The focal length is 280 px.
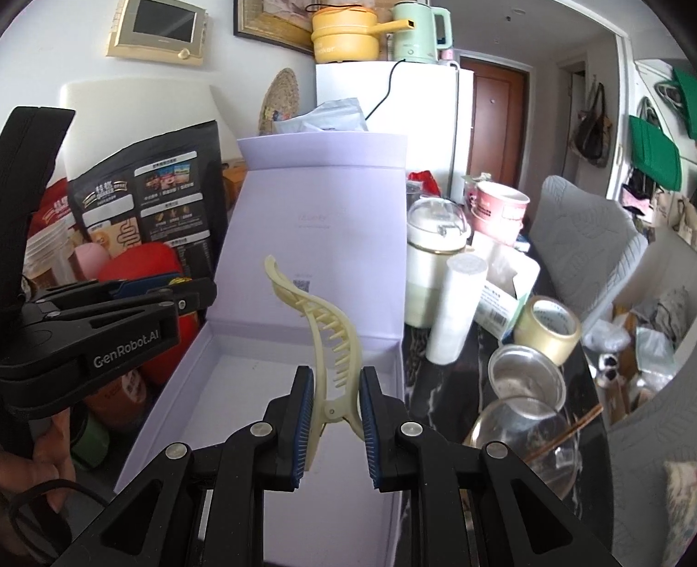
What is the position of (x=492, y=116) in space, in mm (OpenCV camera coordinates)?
(1809, -2105, 2754)

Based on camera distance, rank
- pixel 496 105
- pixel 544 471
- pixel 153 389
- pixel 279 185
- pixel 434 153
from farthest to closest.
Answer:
pixel 496 105 > pixel 434 153 > pixel 279 185 > pixel 153 389 > pixel 544 471

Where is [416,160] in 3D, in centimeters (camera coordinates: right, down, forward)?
(22.0, -39.5, 82.8)

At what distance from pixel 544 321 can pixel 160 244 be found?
516 mm

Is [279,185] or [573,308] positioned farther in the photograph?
[573,308]

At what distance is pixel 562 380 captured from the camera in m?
0.227

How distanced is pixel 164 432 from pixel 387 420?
0.806 feet

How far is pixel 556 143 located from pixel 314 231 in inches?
121.75

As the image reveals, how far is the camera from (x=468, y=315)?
0.937 ft

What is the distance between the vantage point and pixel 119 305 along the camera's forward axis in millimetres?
89

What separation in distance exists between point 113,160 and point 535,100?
3752 millimetres

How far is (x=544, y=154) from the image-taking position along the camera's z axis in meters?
2.308

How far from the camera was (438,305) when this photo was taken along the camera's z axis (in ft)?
1.000

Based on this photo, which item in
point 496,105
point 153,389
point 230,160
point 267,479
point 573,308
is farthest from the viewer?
point 496,105

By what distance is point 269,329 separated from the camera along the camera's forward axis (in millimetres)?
291

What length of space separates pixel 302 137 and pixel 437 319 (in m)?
0.275

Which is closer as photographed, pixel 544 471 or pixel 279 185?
pixel 544 471

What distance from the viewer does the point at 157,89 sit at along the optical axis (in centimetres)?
33.3

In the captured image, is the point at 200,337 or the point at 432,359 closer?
the point at 200,337

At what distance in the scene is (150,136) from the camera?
344mm

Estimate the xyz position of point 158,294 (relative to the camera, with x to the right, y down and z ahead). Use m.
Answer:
(-0.089, 0.004, 0.111)

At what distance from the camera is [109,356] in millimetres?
64

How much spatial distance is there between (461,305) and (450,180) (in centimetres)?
70.9
